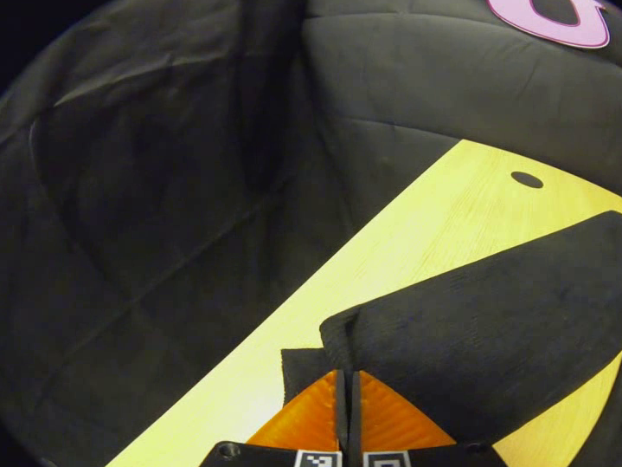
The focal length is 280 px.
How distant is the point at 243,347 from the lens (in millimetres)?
144

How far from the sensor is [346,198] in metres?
0.760

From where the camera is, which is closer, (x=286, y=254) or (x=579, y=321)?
(x=579, y=321)

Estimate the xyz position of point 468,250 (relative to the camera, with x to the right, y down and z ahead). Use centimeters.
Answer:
(12.2, 1.3, 18.8)

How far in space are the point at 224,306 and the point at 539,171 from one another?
65.7cm

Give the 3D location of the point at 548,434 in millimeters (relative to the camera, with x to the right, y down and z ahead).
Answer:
(123, 120, 62)

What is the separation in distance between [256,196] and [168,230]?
20.4 cm

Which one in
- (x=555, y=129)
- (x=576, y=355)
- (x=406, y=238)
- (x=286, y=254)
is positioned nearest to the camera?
(x=576, y=355)

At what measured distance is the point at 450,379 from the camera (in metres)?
0.109

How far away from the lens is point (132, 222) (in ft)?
1.113

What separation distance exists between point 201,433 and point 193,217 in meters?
0.385

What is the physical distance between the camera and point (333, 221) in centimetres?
75.7

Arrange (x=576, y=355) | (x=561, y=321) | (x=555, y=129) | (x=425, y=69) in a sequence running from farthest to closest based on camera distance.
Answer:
(x=425, y=69) → (x=555, y=129) → (x=561, y=321) → (x=576, y=355)

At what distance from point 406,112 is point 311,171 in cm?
28.1

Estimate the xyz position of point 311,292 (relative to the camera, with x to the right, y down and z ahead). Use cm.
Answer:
(0.0, 4.3, 17.5)

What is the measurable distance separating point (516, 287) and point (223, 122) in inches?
18.98

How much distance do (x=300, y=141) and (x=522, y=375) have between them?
2.102ft

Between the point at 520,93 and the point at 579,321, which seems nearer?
the point at 579,321

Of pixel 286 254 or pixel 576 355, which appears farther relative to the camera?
pixel 286 254

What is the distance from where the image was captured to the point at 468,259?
0.593 feet

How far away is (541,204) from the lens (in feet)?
0.793

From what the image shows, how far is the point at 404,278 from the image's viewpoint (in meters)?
0.174

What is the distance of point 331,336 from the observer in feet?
0.466
